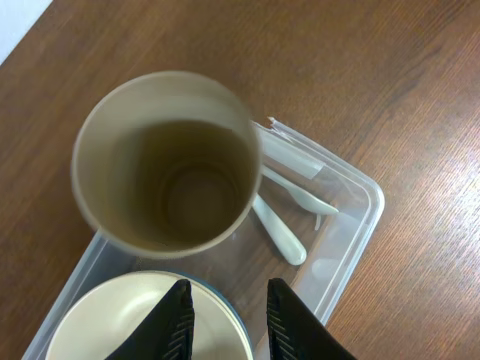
In the direction the fingers point, how far is the container at (237, 266) ahead of the jaws?
[A] 10.4 cm
[B] 20.0 cm
[B]
